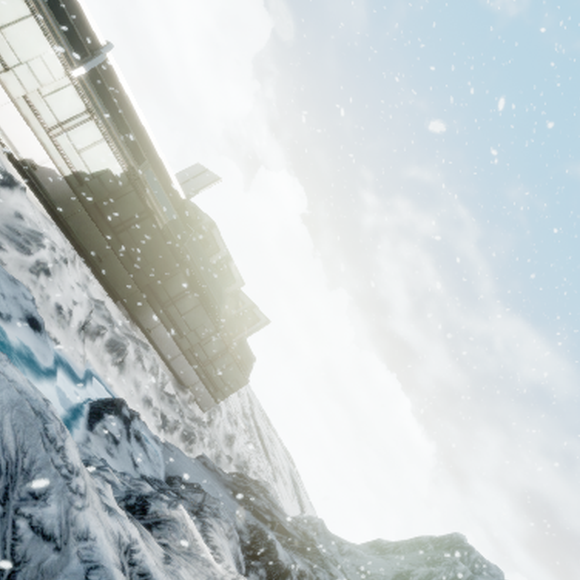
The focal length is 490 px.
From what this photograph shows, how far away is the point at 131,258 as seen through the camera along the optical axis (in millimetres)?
18347

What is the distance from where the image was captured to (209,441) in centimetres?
1965

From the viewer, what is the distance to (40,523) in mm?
2733

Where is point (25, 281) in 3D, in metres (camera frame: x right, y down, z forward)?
(-5.82, -0.14, 11.07)

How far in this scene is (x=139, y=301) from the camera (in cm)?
1918

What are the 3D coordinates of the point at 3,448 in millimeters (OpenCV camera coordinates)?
(-1593, 889, 2748)

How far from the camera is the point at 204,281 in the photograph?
64.9 feet

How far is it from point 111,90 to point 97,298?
7.40 m

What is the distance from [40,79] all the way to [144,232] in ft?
18.1

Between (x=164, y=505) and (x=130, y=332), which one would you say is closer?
(x=164, y=505)

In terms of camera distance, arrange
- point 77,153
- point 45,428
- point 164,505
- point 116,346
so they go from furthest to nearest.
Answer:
point 77,153, point 116,346, point 164,505, point 45,428

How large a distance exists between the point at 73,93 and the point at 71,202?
11.0 feet

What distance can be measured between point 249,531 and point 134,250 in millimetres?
10845

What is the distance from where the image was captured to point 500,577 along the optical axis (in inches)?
1236

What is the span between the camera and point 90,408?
10488mm

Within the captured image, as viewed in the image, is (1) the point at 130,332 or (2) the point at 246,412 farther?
(2) the point at 246,412

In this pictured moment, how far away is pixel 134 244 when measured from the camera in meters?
18.2

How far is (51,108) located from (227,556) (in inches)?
540

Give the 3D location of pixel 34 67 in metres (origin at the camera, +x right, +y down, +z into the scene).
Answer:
(-7.31, -6.32, 14.78)

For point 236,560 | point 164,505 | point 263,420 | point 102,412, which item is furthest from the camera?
point 263,420

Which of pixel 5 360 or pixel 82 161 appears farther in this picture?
pixel 82 161

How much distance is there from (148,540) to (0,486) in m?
2.28

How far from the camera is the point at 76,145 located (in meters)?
16.1
